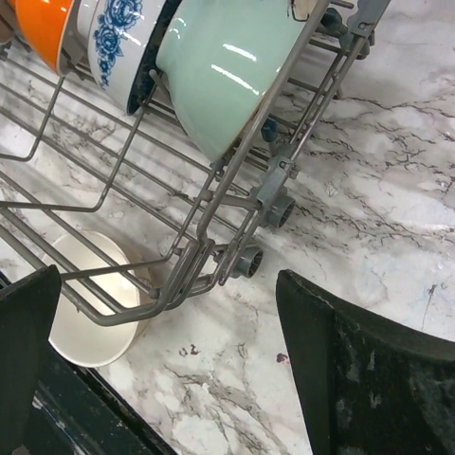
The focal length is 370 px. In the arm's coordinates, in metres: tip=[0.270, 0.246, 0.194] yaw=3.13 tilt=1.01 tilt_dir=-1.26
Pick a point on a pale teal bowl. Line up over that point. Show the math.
Pale teal bowl: pixel (225, 51)
Going straight down, the gripper lands at: (196, 275)
Offset right in the picture ≈ 0.012 m
Offset up in the picture ≈ 0.114 m
Picture right, in the arm's axes = (cos(yaw), sin(yaw)) = (cos(3.13), sin(3.13)) = (-1.000, 0.012)
Picture up, in the arm's axes = (-sin(yaw), cos(yaw)) = (-0.012, -1.000)
Move = offset right × picture right + offset up × picture up = 0.012 × (-1.000, 0.012) + 0.114 × (-0.012, -1.000) = (-0.013, -0.114) m
Goal = tip + move = (0.270, 0.246) + (-0.013, -0.114) = (0.257, 0.132) m
Distance to move = √((-0.013)² + (-0.114)²) = 0.115 m
Lined up already (within 0.02 m)? 0.115 ≥ 0.02, so no
